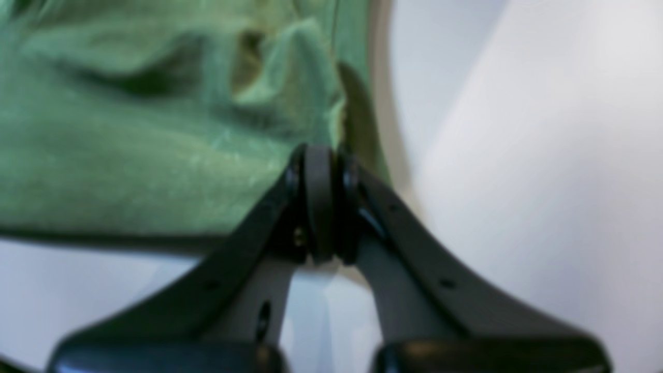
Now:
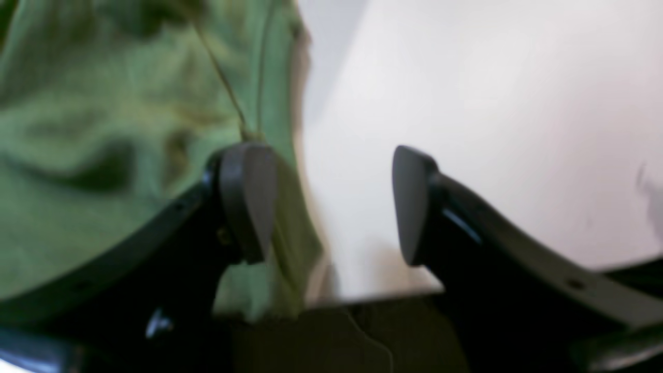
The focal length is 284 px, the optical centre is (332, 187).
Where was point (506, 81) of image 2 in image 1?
[651, 154]
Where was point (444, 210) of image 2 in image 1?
on the gripper
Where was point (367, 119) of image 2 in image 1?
[468, 191]
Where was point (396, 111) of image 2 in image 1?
[506, 182]
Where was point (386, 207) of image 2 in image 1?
hidden
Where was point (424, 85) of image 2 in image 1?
[544, 151]
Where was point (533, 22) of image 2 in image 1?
out of view
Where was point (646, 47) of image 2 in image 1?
out of view
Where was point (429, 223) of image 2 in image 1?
on the gripper
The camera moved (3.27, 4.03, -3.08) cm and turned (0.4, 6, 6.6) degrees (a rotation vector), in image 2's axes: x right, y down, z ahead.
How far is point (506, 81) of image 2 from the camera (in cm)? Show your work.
Match in image 1: (651, 154)
Lens distortion: too large to triangulate
Depth ≈ 20.7 cm
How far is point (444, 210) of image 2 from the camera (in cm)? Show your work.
Match in image 1: it moves with the camera, so can't triangulate
Depth ≈ 8.0 cm
